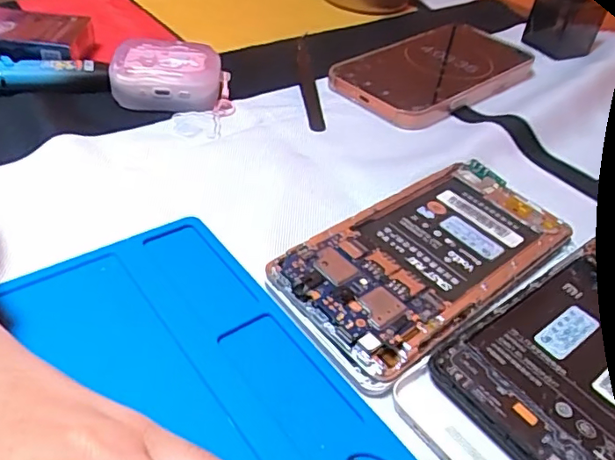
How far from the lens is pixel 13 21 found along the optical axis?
1.229ft

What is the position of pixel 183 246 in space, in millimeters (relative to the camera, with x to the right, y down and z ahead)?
(-55, 7, 243)

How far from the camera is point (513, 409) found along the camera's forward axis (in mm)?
190

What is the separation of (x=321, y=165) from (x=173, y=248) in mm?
108

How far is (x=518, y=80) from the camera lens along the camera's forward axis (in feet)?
1.39

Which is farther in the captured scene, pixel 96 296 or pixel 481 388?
pixel 96 296

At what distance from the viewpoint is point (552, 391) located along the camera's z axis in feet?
0.64

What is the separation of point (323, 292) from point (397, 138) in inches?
6.21

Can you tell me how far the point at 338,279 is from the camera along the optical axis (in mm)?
221

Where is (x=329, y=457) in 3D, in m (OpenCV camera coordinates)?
(0.007, 0.074, 0.179)

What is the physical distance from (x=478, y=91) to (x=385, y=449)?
28.4 cm

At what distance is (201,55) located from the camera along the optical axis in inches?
13.27

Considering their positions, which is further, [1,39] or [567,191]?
[1,39]

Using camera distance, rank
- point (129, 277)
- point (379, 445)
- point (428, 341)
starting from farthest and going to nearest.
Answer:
point (129, 277), point (428, 341), point (379, 445)

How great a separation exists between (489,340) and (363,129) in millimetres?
174

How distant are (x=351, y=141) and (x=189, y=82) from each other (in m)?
0.10

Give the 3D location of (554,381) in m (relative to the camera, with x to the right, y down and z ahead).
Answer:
(0.091, 0.056, 0.201)

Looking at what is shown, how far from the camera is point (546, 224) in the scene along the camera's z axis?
0.27 m

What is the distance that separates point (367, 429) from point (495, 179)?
162mm

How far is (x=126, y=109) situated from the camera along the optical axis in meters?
0.34

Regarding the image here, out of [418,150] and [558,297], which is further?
[418,150]

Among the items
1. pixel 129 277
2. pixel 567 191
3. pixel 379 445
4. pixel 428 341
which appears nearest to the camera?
pixel 379 445

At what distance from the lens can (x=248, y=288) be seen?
8.98 inches
